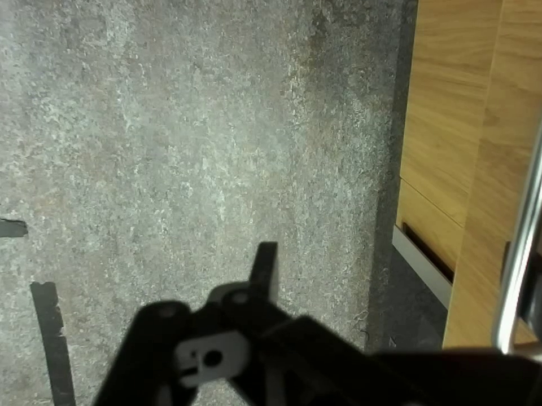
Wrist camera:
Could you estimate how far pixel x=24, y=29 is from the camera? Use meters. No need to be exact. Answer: Around 0.76 meters.
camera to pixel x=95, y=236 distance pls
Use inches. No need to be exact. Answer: 36 inches or so.
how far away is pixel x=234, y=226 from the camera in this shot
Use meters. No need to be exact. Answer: It's roughly 0.95 meters from the lens.
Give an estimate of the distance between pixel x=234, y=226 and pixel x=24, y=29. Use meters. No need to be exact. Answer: roughly 0.53 meters
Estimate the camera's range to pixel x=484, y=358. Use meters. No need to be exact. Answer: It's about 0.09 meters away.
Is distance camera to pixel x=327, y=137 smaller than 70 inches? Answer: Yep
